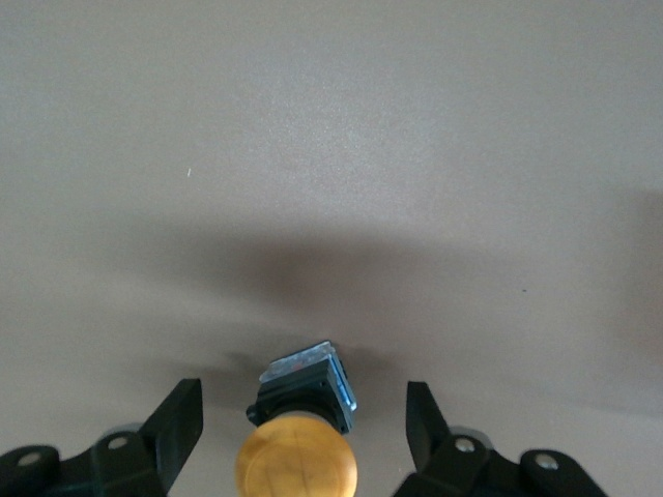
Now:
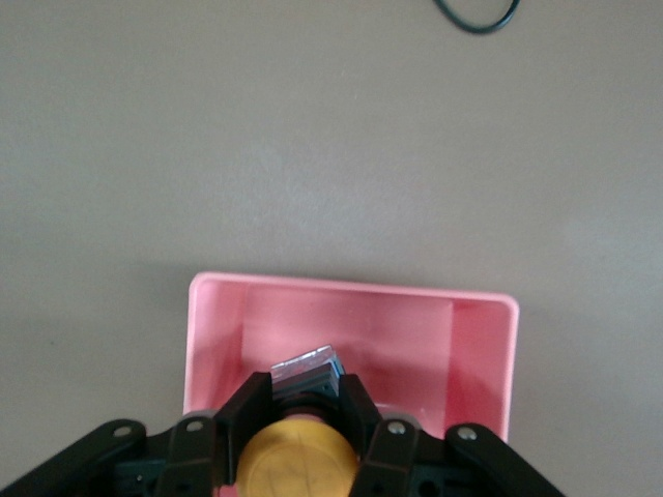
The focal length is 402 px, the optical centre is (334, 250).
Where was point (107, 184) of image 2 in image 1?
[624, 86]
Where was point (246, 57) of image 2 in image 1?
out of view
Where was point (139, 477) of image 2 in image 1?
on the gripper
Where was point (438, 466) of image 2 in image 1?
on the gripper
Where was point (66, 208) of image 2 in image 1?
[566, 115]
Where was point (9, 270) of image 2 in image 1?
[482, 193]
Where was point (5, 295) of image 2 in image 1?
[474, 225]
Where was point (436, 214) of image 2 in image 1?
out of view
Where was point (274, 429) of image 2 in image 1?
moved
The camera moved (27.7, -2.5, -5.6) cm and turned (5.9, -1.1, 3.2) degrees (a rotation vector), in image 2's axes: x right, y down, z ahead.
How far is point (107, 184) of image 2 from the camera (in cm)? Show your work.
Same point in image 1: (624, 86)
Lens distortion: small
Corrected for the turn = (624, 86) rotated by (-5.9, 1.1, -3.2) degrees = (616, 115)
Parallax in x = 616 - 107 = 509 px
Pixels from centre = 616 - 334 = 282 px
Depth = (focal length · move right - pixels from centre · move ahead) / parallax = (402 · 27.7 - 282 · (-5.6)) / 509 = (11135.4 - (-1579.2)) / 509 = 12714.6 / 509 = 25.0 cm
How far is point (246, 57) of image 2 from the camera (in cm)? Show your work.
Same point in image 1: out of view, so can't triangulate
Depth by eye ≈ 24.5 cm
